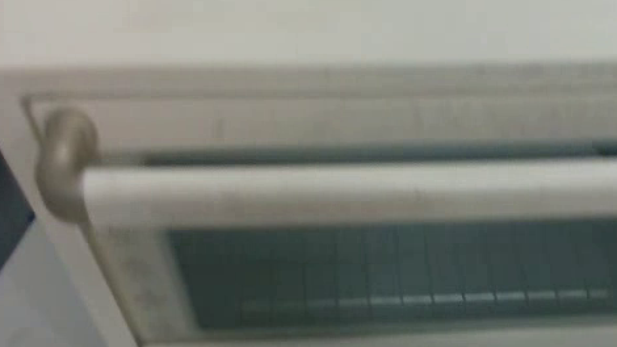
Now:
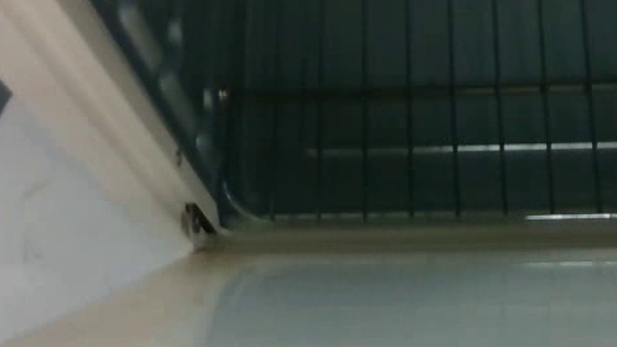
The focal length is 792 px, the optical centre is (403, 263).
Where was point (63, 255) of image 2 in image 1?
out of view
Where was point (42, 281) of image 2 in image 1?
out of view
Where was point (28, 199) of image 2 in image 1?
[18, 332]
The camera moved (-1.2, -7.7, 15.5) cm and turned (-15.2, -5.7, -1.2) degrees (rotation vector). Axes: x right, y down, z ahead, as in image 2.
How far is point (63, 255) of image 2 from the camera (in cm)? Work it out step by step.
Match in image 1: out of view, so can't triangulate
Depth ≈ 43.3 cm
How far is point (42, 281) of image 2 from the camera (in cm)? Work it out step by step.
Match in image 1: out of view, so can't triangulate
Depth ≈ 42.9 cm
